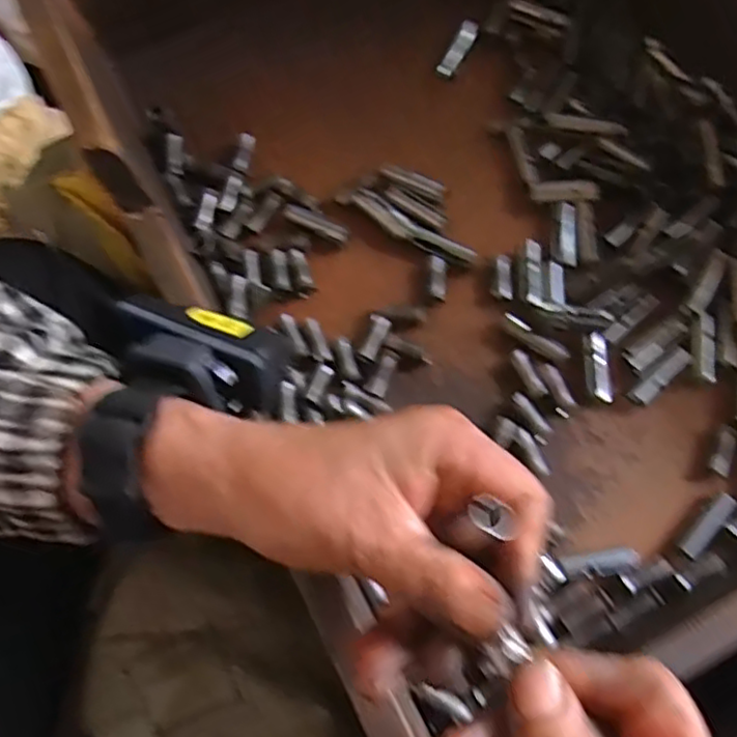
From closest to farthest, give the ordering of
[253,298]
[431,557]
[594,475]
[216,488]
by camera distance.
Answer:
[431,557] → [216,488] → [594,475] → [253,298]

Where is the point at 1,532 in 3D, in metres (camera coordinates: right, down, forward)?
(-0.145, 0.067, 0.299)

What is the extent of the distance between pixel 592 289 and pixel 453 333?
0.08 metres

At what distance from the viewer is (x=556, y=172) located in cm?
37.8

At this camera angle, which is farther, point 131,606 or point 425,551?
point 131,606

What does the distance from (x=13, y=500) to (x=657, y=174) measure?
1.081 feet

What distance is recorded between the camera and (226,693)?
335mm

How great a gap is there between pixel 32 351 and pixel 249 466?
0.348 feet

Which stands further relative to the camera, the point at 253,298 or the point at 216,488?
the point at 253,298

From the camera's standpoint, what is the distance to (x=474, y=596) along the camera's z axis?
0.20m

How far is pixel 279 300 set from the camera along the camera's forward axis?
383 millimetres

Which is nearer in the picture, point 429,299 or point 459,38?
point 429,299

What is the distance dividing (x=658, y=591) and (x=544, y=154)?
243 mm

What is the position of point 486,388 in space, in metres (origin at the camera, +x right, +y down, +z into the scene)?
(0.065, 0.011, 0.358)

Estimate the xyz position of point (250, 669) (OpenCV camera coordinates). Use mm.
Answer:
(-54, 145, 337)

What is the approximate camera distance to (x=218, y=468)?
246mm

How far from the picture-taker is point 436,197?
0.38 metres

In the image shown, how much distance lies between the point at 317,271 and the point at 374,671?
0.23 meters

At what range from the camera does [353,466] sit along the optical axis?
0.23 meters

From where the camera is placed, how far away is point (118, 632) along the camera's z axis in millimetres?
345

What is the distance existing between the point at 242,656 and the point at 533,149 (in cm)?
30.9

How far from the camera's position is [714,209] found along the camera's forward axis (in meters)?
0.35

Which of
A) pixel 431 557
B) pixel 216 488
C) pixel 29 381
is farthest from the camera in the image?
pixel 29 381
